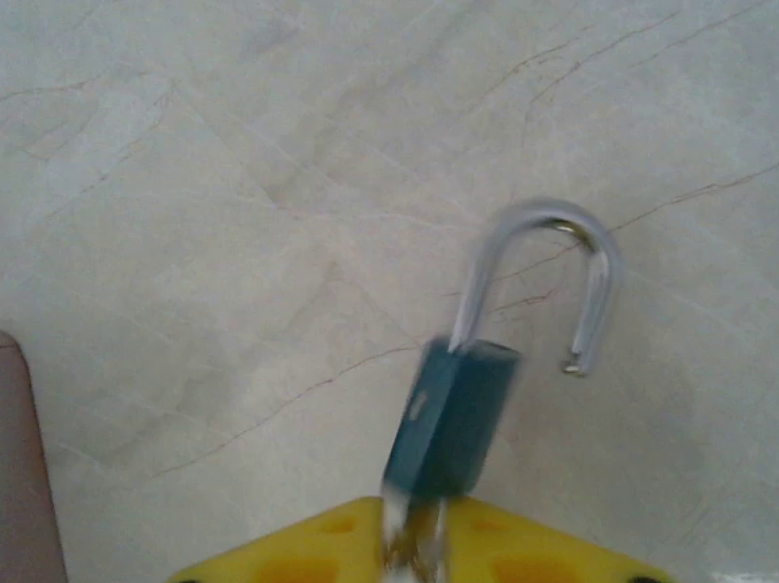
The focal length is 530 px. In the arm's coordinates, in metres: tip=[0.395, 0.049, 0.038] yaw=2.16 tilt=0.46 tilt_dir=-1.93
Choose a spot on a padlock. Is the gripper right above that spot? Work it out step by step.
Padlock: at (460, 391)
Spot straight below the gripper: (413, 524)
Error right in the picture ≈ 0.009 m
Error up in the picture ≈ 0.026 m
Picture right, in the arm's axes = (cos(yaw), sin(yaw)) = (cos(2.16), sin(2.16)) = (-0.556, 0.831)
Picture up, in the arm's axes = (-sin(yaw), cos(yaw)) = (-0.831, -0.556)
Move = error right × picture right + error up × picture up = 0.009 × (-0.556, 0.831) + 0.026 × (-0.831, -0.556) = (-0.027, -0.007) m
Target = tip + move = (0.395, 0.049) + (-0.027, -0.007) = (0.368, 0.042) m
Length of the move = √((-0.027)² + (-0.007)²) = 0.028 m
Lined up (within 0.02 m)? 0.028 ≥ 0.02, so no
